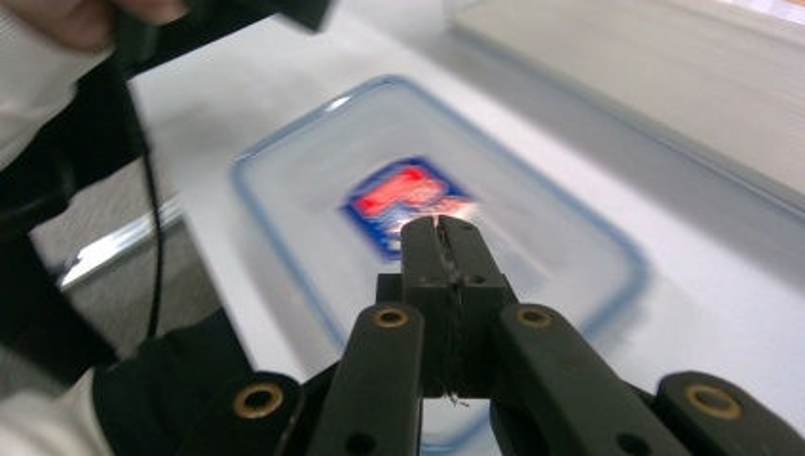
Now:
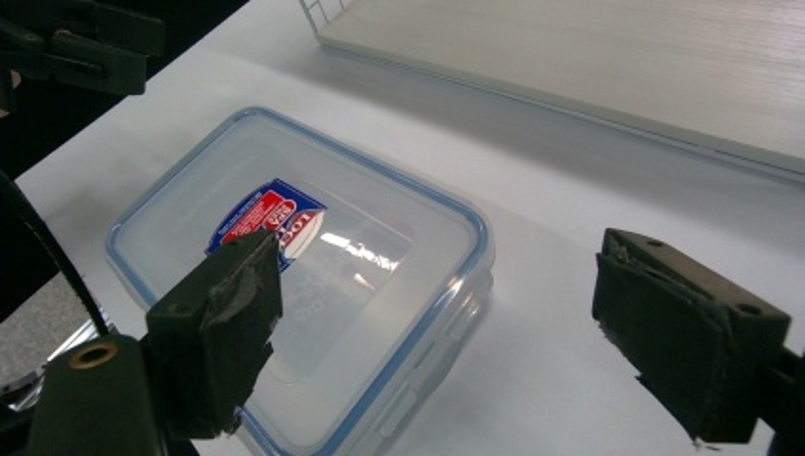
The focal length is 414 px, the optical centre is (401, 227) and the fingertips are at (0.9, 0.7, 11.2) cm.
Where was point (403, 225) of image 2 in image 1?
[554, 238]
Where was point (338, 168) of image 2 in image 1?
[488, 163]
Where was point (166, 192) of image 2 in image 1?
[300, 137]
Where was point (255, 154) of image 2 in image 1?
[396, 125]
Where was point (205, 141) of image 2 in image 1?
[344, 97]
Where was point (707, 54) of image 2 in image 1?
out of view
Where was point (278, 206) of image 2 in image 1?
[420, 184]
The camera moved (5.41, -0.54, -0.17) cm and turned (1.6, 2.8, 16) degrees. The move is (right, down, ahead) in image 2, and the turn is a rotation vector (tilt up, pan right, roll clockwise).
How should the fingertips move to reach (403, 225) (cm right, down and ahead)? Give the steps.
In image 1: (554, 238)
Lens distortion: small
With the camera's turn undone = (554, 238) rotated by (-1.6, -2.8, -16) degrees = (530, 210)
Shift in x = 530 - 403 = 127 px
Pixels from centre = 530 - 401 = 129 px
Depth = (focal length × move right - pixels from centre × move ahead) / shift = (414 × 5.41 - 129 × (-0.17)) / 127 = (2239.74 - (-21.93)) / 127 = 2261.67 / 127 = 17.8 cm
Right of the camera = (x - centre x) × depth / focal length = (403 - 401) × 17.8 / 414 = 0.1 cm
Down from the camera = (y - centre y) × depth / focal length = (225 - 227) × 17.8 / 414 = -0.1 cm
Offset = (right, down, depth) - fingertips = (0.1, -0.1, 17.8) - (0.9, 0.7, 11.2) = (-0.8, -0.8, 6.6) cm
If I closed now, would that point be between the fingertips? no
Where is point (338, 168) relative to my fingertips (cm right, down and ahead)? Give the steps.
In image 1: (488, 163)
Lens distortion: small
With the camera's turn undone = (488, 163) rotated by (-1.6, -2.8, -16) degrees = (448, 157)
Shift in x = 448 - 338 = 110 px
Pixels from centre = 448 - 401 = 47 px
Depth = (focal length × move right - pixels from centre × move ahead) / shift = (414 × 5.41 - 47 × (-0.17)) / 110 = (2239.74 - (-7.99)) / 110 = 2247.73 / 110 = 20.4 cm
Right of the camera = (x - centre x) × depth / focal length = (338 - 401) × 20.4 / 414 = -3.1 cm
Down from the camera = (y - centre y) × depth / focal length = (168 - 227) × 20.4 / 414 = -2.9 cm
Offset = (right, down, depth) - fingertips = (-3.1, -2.9, 20.4) - (0.9, 0.7, 11.2) = (-4.0, -3.6, 9.2) cm
If I closed now, would that point be between the fingertips? no
